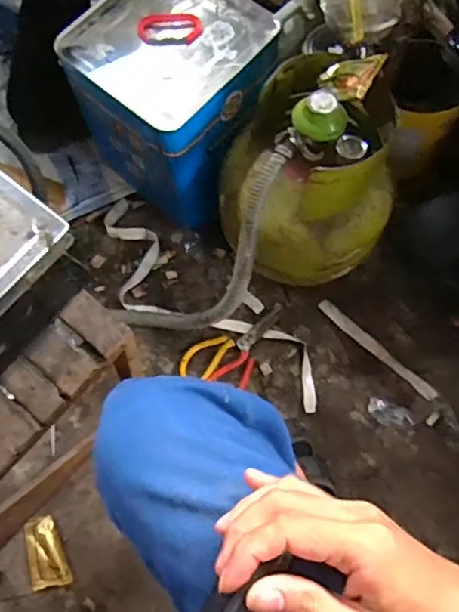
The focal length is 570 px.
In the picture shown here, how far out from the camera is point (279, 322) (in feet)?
3.02

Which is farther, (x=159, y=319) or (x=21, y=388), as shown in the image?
(x=159, y=319)

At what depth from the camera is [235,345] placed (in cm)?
89.7

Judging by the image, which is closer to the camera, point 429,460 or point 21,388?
point 21,388

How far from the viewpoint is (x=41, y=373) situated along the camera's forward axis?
51.2 centimetres

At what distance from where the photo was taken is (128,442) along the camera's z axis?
39.3 cm

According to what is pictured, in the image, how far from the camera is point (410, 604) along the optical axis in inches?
10.71

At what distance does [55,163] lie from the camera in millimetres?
1035

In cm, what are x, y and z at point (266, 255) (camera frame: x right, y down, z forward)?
(5.2, -7.1, 80.9)

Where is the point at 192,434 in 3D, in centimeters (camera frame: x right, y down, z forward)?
(-2.6, 8.9, 39.2)

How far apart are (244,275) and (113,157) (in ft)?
1.16

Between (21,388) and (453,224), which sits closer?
(21,388)

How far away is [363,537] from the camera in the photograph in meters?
0.28

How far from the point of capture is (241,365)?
88.4cm

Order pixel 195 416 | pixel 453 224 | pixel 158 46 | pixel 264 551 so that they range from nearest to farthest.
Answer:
pixel 264 551 < pixel 195 416 < pixel 158 46 < pixel 453 224

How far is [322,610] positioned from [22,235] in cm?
33.4

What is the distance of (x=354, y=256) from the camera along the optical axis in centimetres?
83.2

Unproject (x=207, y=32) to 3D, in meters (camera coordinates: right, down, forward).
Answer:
(-0.031, -0.378, 0.811)

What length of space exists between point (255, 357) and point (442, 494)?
0.34 m

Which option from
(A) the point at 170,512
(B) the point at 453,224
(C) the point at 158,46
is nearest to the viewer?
(A) the point at 170,512

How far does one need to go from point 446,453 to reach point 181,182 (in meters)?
0.56

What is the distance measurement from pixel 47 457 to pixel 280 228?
47.6 centimetres

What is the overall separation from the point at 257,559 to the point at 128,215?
79.2 centimetres
